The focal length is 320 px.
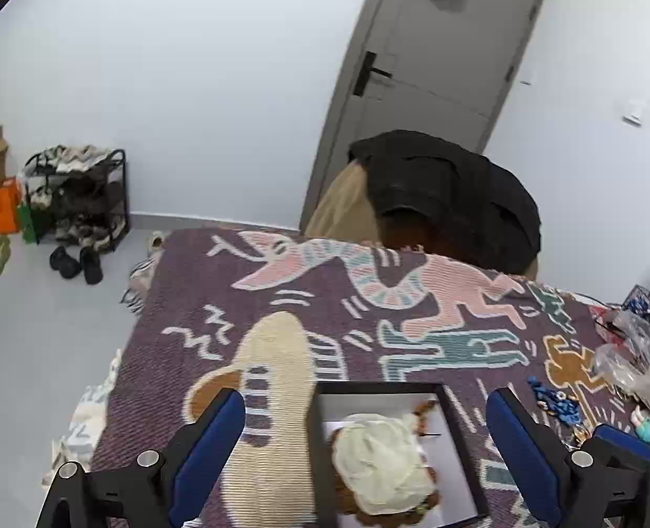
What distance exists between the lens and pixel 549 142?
1118 mm

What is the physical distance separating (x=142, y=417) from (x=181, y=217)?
65.86 inches

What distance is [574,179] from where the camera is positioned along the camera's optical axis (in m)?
0.98

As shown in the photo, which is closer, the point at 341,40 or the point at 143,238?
the point at 341,40

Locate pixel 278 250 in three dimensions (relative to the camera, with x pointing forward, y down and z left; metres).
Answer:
(0.415, -0.018, 0.061)

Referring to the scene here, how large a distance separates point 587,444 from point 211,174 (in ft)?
5.70

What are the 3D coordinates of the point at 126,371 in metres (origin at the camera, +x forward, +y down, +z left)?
(0.227, 0.085, 0.173)

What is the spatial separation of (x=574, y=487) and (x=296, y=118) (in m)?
1.63

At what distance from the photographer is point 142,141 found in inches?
55.02

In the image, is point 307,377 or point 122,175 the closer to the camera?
point 307,377

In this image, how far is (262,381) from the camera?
266mm

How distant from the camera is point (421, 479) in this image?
0.18 metres

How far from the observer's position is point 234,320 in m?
0.32

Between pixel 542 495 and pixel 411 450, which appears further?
pixel 411 450

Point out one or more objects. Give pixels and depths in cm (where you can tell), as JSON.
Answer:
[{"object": "patterned blanket", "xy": [214, 282], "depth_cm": 35.6}, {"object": "cream cloth", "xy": [385, 465], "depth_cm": 18.8}, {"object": "black garment", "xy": [445, 198], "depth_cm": 62.1}, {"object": "black box", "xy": [458, 452], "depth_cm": 18.8}, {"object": "shoe rack", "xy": [78, 196]}]

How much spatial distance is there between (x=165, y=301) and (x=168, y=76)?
146.0 centimetres

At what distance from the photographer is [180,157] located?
1.50 metres

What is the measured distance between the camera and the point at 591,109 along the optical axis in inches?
34.00
